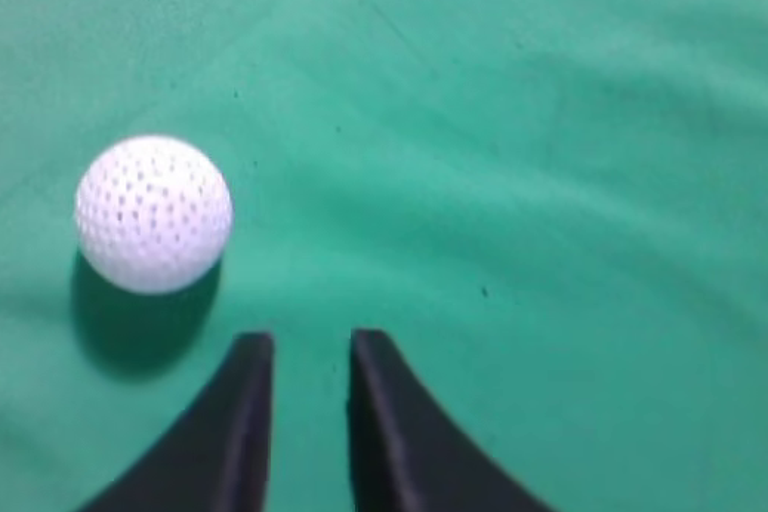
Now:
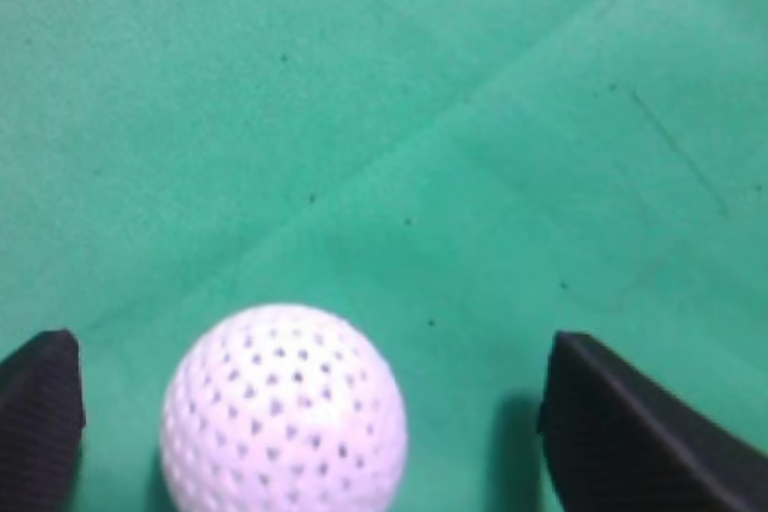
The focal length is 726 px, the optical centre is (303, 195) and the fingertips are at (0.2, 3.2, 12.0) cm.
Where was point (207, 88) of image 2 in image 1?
[97, 15]
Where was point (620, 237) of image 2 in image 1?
[372, 96]
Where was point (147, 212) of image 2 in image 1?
[60, 100]
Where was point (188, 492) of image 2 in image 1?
[91, 236]
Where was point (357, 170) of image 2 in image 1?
[201, 65]
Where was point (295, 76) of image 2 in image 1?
[156, 4]
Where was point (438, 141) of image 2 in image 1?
[253, 42]
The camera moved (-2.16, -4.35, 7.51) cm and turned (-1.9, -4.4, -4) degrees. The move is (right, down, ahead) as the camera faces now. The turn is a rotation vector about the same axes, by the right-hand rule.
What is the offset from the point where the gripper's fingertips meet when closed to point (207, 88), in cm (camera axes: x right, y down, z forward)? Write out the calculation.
Same point in image 1: (97, 15)
Lens distortion: small
Without the rotation = (97, 15) rotated by (1.9, 4.4, 4) degrees = (168, -19)
Shift in y = -19 − 88 = -107 px
Pixels from centre = -19 − 195 = -214 px
Depth = (focal length × move down − pixels from centre × move ahead) / shift = (726 × (-4.35) − (-214) × 7.51) / (-107) = (-3158.1 − (-1607.14)) / (-107) = -1550.96 / (-107) = 14.5 cm
Right of the camera = (x − centre x) × depth / focal length = (207 − 303) × 14.5 / 726 = -1.9 cm
Down from the camera = (y − centre y) × depth / focal length = (88 − 195) × 14.5 / 726 = -2.1 cm
From the fingertips = (right, down, depth) − fingertips = (-1.9, -2.1, 14.5) − (0.2, 3.2, 12.0) = (-2.1, -5.3, 2.5) cm
Between the fingers? no
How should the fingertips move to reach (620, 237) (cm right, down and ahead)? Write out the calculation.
Same point in image 1: (372, 96)
Lens distortion: small
Without the rotation = (372, 96) rotated by (1.9, 4.4, 4) degrees = (437, 77)
Shift in x = 437 − 620 = -183 px
Pixels from centre = 437 − 303 = 134 px
Depth = (focal length × move right − pixels from centre × move ahead) / shift = (726 × (-2.16) − 134 × 7.51) / (-183) = (-1568.16 − 1006.34) / (-183) = -2574.5 / (-183) = 14.1 cm
Right of the camera = (x − centre x) × depth / focal length = (620 − 303) × 14.1 / 726 = 6.2 cm
Down from the camera = (y − centre y) × depth / focal length = (237 − 195) × 14.1 / 726 = 0.8 cm
From the fingertips = (right, down, depth) − fingertips = (6.2, 0.8, 14.1) − (0.2, 3.2, 12.0) = (6.0, -2.4, 2.1) cm
Between the fingers? no
